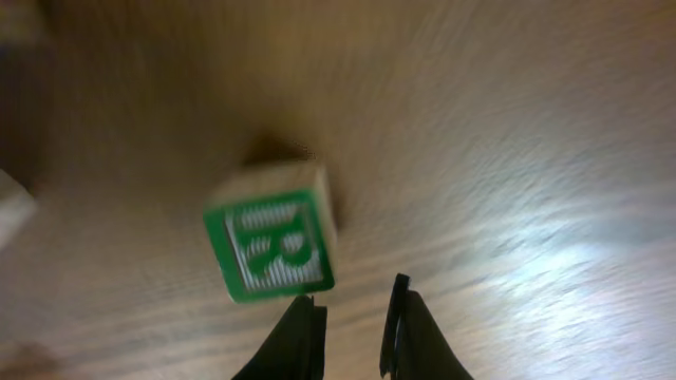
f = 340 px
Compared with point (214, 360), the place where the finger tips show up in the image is higher.
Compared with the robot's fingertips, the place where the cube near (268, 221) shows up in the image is higher.
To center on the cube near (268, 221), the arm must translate left.
